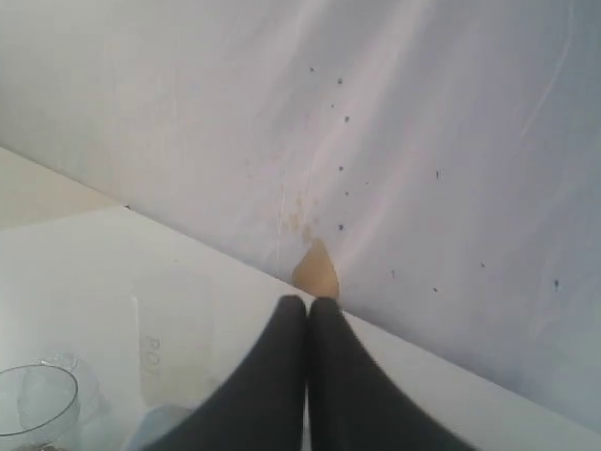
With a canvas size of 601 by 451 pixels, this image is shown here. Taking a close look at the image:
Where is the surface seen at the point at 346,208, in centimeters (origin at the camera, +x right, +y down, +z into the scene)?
(8.0, -2.9, 89.0)

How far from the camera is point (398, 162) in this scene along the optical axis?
0.81 metres

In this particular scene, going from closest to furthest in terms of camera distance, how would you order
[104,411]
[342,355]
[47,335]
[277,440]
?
[277,440] < [342,355] < [104,411] < [47,335]

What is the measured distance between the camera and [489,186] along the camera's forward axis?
2.376 feet

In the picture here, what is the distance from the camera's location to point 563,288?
2.254ft

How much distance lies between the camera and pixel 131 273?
101.5 centimetres

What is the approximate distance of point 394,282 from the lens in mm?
856

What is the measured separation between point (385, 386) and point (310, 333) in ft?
0.07

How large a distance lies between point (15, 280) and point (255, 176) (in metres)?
0.48

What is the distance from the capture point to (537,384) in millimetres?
734

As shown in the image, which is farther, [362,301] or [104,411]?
[362,301]

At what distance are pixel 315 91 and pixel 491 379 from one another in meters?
0.54

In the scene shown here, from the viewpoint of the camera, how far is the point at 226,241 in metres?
1.11

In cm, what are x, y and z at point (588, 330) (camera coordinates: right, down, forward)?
(37.4, 13.6, 67.6)

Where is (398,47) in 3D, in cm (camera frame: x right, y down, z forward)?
(14.8, -27.1, 77.1)

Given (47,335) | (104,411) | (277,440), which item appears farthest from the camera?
(47,335)

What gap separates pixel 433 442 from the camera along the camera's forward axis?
64 mm

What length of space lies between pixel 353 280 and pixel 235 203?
314 mm

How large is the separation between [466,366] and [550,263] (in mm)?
215

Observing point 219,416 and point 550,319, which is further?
point 550,319

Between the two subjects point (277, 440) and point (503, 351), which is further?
point (503, 351)

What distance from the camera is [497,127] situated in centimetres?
70.4

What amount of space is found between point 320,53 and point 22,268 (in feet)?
2.30
